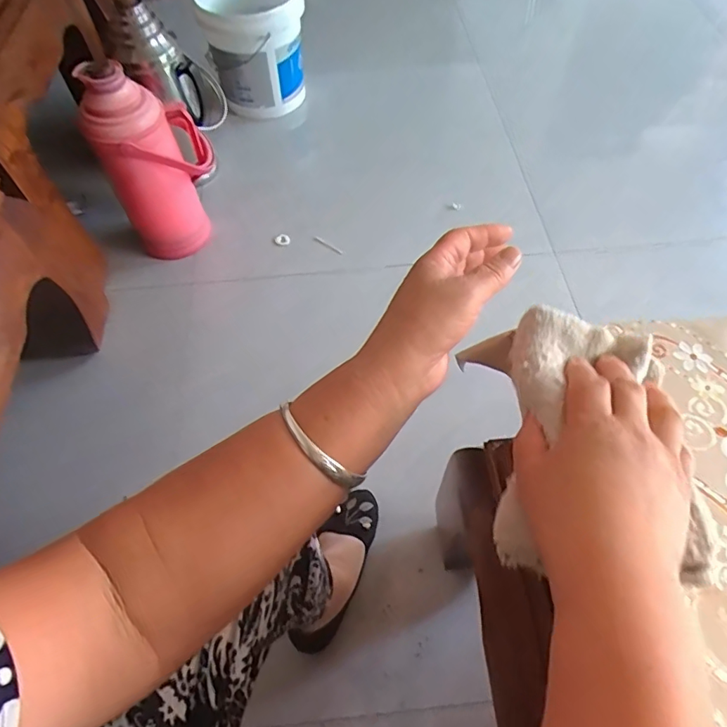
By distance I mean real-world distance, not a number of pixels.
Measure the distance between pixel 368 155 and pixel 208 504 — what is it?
1.502 m

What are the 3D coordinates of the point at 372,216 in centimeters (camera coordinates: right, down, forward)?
(2.9, -48.3, 164.7)

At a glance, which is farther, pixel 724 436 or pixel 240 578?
pixel 724 436

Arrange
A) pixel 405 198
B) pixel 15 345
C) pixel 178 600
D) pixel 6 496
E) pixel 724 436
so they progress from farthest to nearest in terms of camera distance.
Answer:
pixel 405 198 > pixel 6 496 > pixel 15 345 > pixel 724 436 > pixel 178 600

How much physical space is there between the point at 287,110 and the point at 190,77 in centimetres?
34.0

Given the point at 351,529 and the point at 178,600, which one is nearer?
the point at 178,600

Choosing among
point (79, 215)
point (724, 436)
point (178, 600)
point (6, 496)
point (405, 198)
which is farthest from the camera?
point (405, 198)

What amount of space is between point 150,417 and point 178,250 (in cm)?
37.6

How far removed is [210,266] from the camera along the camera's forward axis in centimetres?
106.2

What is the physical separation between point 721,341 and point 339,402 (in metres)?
0.284

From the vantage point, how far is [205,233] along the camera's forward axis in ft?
3.490

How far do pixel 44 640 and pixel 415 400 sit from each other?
0.728ft

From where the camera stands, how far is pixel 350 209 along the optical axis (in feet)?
5.332

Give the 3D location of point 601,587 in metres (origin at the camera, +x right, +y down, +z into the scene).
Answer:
(0.103, 0.097, 0.216)

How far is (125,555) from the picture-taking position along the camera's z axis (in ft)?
0.898

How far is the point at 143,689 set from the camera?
0.279 meters

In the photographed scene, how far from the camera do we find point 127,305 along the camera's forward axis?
1020 mm

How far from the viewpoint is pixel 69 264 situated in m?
0.822

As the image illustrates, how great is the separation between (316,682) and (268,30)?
1.285 meters

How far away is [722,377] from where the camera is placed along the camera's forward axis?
1.126 feet

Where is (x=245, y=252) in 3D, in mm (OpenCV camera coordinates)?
(-253, -236, 1066)

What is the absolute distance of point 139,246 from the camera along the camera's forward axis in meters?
1.079

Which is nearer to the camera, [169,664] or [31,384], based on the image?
[169,664]
